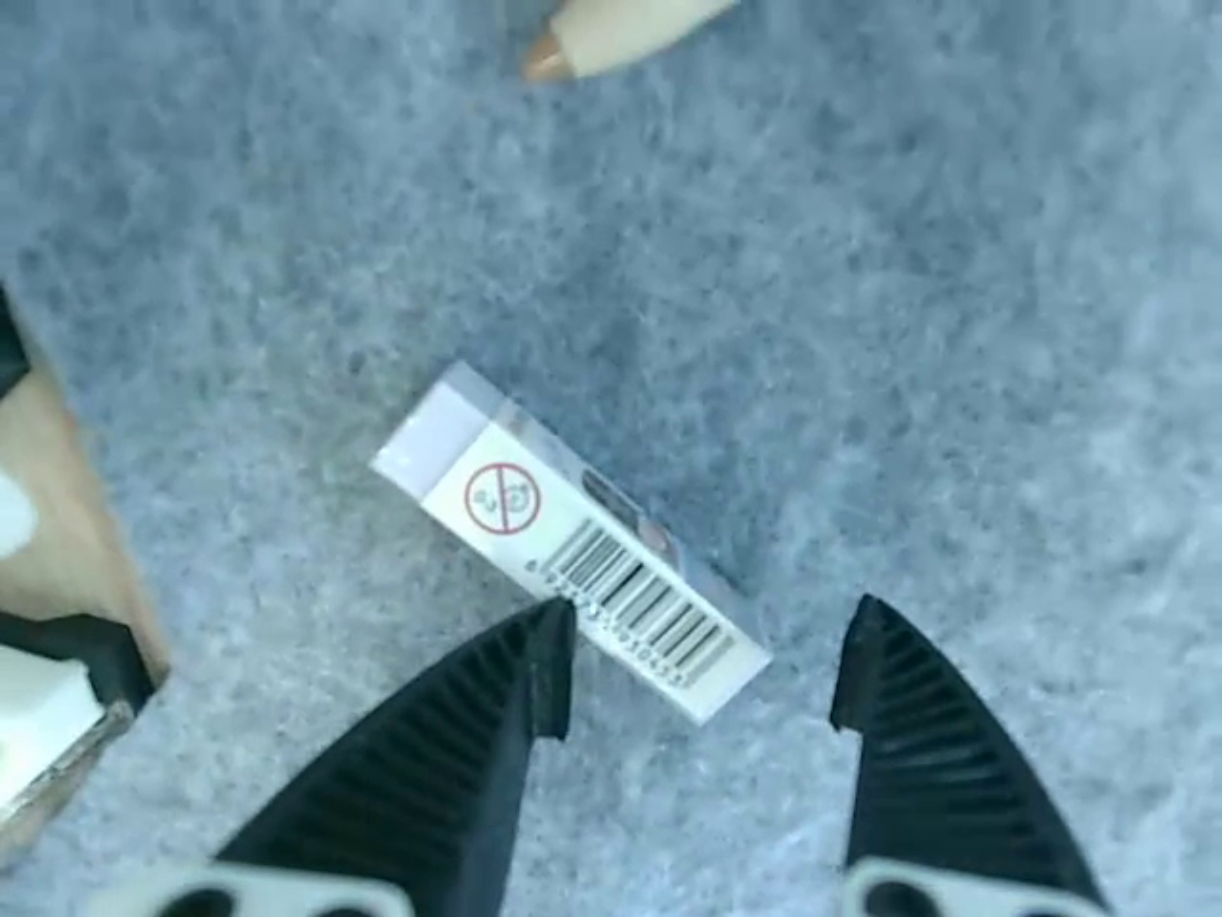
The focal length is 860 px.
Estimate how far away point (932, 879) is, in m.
0.08
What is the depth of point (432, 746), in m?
0.10
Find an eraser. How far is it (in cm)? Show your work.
Position in the image: (573, 545)
Opposite edges: (539, 599), (623, 493)
Size in pixels = sqrt((623 - 539)**2 + (599 - 493)**2) = 135 px
Real size ~ 1.9 cm
Distance = focal length * real size / size in pixels = 860 * 1.9 / 135 = 12.1 cm
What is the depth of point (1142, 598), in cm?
12.9
